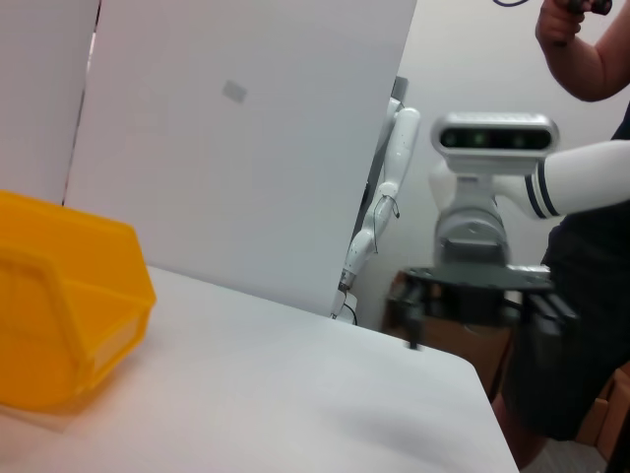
Prompt: Is the spot at pixel (25,199) at a shallower depth than the spot at pixel (609,118)? Write 1 for yes and 0 for no.
Response: 1

Prompt: How far would I have to move to get from the spot at pixel (609,118) to the spot at pixel (327,33) in a straight line? Roughly is fine.
Response: Approx. 215 centimeters.

Prompt: Tell which is farther away: the spot at pixel (587,293) or the spot at pixel (327,33).
Response: The spot at pixel (587,293).

Prompt: Estimate the camera's range to the spot at pixel (322,104). Roughly is fine.
Response: Approx. 78 centimeters.

